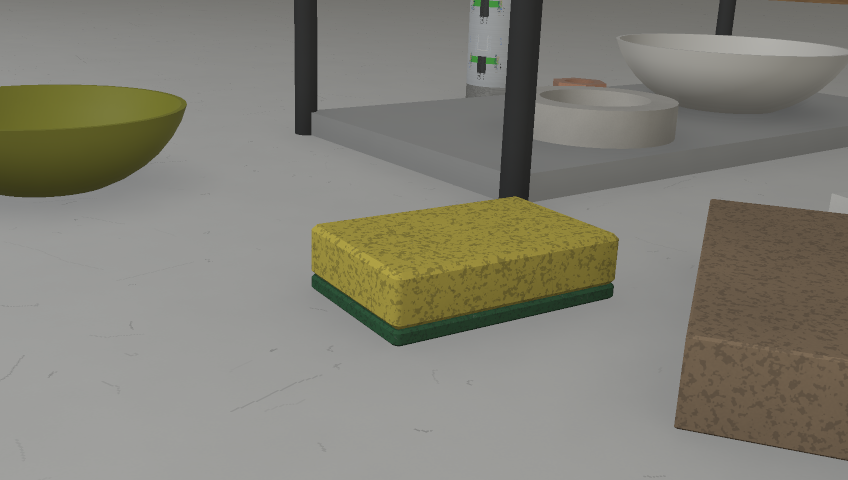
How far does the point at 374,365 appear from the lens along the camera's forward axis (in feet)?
0.99

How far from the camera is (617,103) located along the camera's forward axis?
2.141 ft

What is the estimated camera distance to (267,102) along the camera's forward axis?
0.80 meters

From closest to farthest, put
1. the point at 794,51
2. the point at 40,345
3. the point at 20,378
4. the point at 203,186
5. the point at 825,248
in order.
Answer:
the point at 20,378 < the point at 40,345 < the point at 825,248 < the point at 203,186 < the point at 794,51

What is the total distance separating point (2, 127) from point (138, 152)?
0.13 meters

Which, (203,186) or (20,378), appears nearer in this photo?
(20,378)

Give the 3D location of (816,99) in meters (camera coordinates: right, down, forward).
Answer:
(0.357, -0.128, 0.823)

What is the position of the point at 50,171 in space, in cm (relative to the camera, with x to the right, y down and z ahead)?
(-18.6, -3.4, 45.1)

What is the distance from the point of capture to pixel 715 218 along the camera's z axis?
37.6 cm

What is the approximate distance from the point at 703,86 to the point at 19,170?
0.49m

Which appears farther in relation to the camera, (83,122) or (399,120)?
(399,120)

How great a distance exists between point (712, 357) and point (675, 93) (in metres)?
0.50

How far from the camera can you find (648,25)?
1945 mm

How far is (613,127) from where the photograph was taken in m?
0.57

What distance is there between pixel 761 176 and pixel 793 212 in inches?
8.34

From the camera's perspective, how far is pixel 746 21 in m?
2.21

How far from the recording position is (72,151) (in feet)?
1.46
